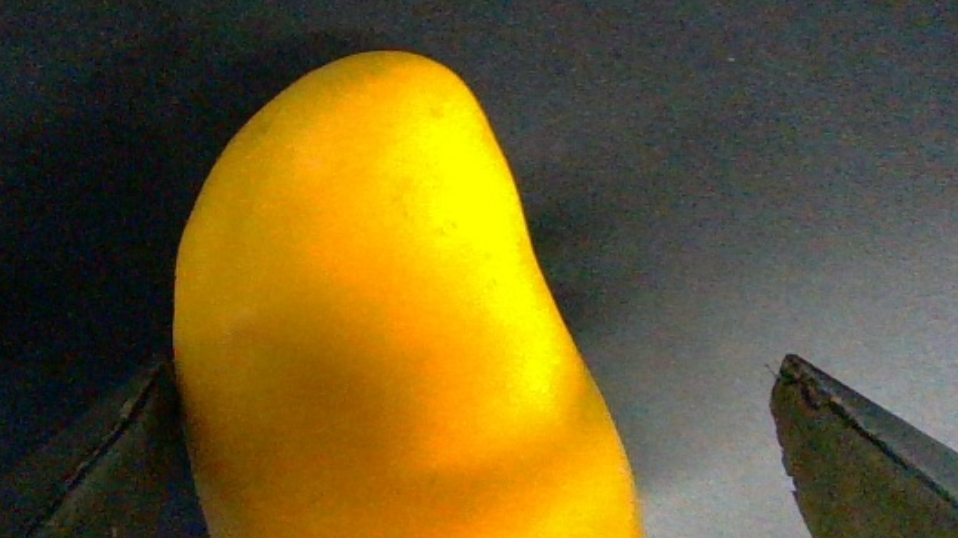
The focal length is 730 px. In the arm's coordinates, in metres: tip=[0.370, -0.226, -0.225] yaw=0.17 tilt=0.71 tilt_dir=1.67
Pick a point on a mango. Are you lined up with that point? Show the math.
Mango: pixel (380, 368)
Going straight down, the gripper lands at: (457, 374)
Offset right in the picture ≈ -0.012 m
Offset up in the picture ≈ 0.002 m
Picture right, in the arm's axes = (cos(yaw), sin(yaw)) = (cos(0.17), sin(0.17)) = (0.986, 0.169)
Picture up, in the arm's axes = (-sin(yaw), cos(yaw)) = (-0.169, 0.986)
Move = offset right × picture right + offset up × picture up = -0.012 × (0.986, 0.169) + 0.002 × (-0.169, 0.986) = (-0.012, 0.000) m
Target = tip + move = (0.370, -0.226) + (-0.012, 0.000) = (0.358, -0.226) m
Distance to move = √((-0.012)² + 0.000²) = 0.012 m
Lined up (within 0.02 m)? 0.012 < 0.02, so yes
